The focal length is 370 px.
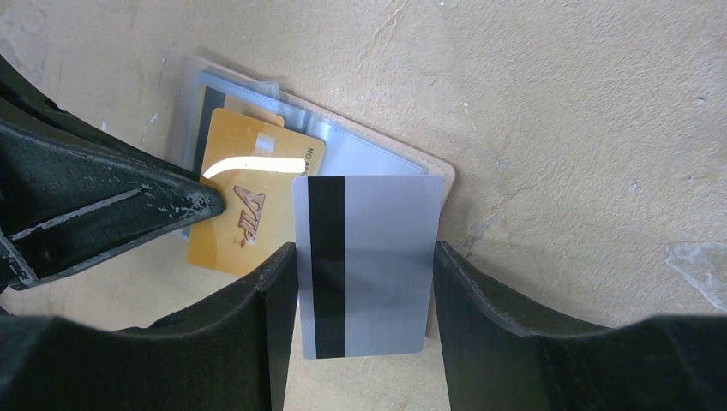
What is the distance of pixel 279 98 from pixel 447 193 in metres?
0.097

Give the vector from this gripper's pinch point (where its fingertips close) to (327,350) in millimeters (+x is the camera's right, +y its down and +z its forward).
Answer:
(-17, 44, 10)

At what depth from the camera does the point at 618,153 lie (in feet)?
0.422

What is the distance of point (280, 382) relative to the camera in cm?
11.2

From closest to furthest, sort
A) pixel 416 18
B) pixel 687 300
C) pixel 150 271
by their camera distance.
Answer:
pixel 687 300, pixel 416 18, pixel 150 271

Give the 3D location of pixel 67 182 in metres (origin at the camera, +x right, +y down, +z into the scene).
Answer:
(-0.126, -0.012, 0.152)

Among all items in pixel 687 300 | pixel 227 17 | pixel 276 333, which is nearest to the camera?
pixel 276 333

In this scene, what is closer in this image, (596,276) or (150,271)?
(596,276)

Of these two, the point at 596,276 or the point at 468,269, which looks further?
the point at 596,276

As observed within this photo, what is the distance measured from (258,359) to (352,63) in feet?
0.424

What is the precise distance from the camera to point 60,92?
0.271 metres

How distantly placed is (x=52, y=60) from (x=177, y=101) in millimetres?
134

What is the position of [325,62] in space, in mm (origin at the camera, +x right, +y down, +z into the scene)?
(-21, -69, 172)

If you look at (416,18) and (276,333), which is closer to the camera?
(276,333)

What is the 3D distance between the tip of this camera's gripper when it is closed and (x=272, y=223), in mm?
63

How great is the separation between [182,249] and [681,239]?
0.257 m

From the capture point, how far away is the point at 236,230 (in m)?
0.191

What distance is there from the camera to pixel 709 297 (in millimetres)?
125

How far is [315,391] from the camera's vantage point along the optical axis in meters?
0.212

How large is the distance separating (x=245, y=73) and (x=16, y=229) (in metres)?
0.119

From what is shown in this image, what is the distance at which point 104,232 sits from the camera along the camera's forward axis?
0.542 ft

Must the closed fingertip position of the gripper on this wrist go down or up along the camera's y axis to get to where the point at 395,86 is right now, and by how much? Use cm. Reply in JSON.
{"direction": "up", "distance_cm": 6.9}

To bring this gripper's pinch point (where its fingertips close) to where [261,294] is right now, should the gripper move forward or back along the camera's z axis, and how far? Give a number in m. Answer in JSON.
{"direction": "back", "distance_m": 0.057}

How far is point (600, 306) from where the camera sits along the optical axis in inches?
5.50

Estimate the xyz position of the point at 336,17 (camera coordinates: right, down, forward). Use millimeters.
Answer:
(-15, -87, 166)

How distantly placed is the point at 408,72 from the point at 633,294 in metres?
0.122

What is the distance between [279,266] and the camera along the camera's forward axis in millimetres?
115
